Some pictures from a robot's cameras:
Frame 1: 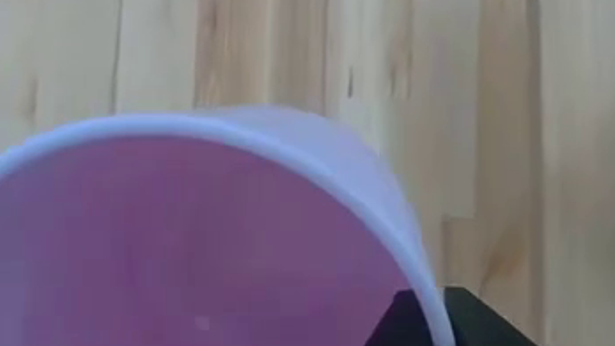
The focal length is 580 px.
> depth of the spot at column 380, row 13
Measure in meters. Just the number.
0.370
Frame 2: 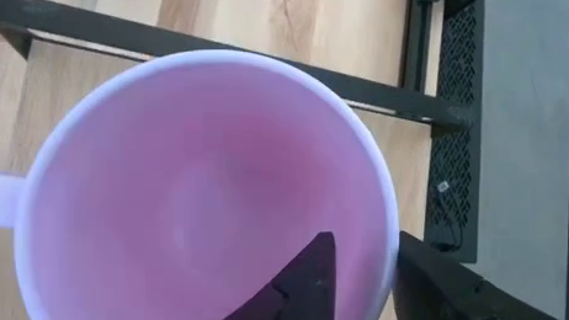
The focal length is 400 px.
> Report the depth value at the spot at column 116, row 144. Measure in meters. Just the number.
0.113
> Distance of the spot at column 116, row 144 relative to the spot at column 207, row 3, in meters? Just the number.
0.274
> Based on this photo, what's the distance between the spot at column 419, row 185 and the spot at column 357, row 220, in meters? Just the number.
0.121
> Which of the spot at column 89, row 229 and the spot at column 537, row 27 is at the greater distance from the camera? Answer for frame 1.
spot at column 537, row 27
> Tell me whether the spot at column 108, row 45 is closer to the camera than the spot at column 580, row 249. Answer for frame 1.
no
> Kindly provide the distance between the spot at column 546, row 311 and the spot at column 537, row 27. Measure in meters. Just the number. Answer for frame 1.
0.109
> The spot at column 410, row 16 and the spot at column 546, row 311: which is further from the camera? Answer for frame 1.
spot at column 410, row 16
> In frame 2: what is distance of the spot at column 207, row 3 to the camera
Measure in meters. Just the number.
0.354
